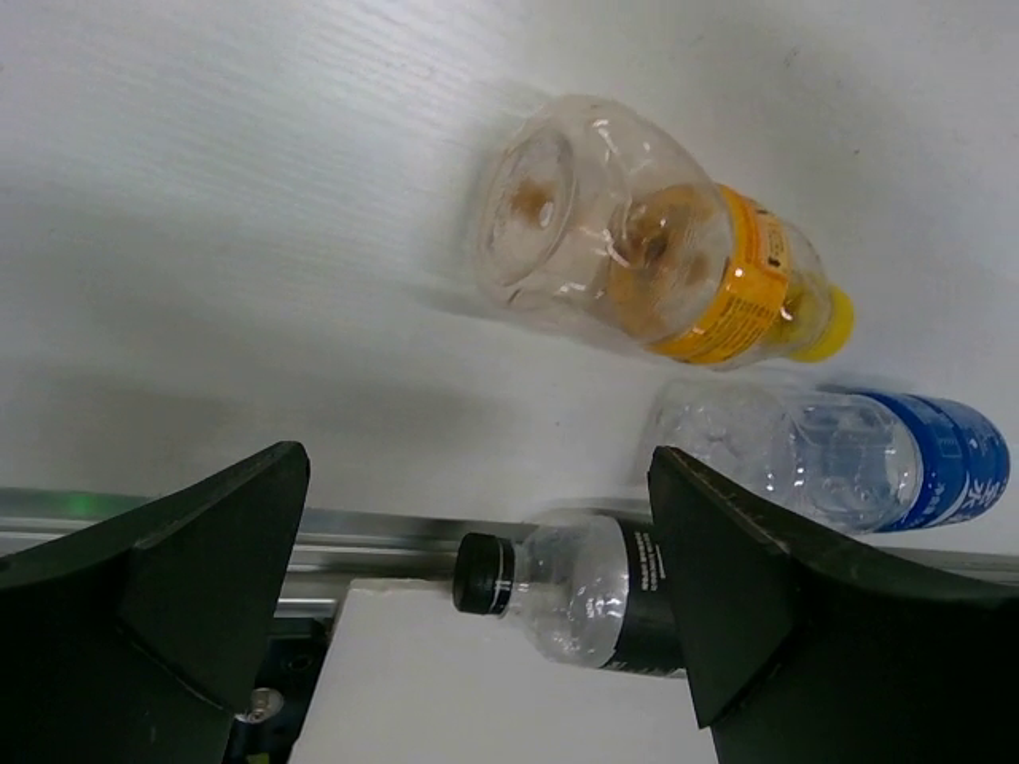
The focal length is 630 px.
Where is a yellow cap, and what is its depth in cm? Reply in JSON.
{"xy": [836, 333], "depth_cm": 22.8}
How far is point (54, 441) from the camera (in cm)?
18.5
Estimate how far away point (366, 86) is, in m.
0.171
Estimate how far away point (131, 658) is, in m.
0.081
